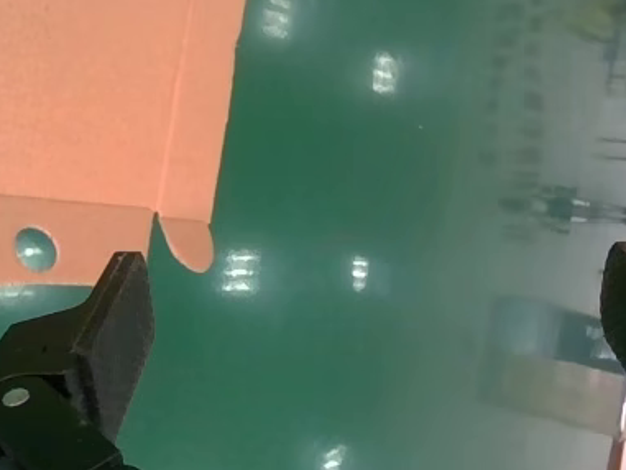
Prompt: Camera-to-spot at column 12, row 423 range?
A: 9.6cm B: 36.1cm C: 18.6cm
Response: A

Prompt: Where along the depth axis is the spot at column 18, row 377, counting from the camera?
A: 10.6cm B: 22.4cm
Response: A

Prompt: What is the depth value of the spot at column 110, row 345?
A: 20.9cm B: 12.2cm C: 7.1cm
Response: B

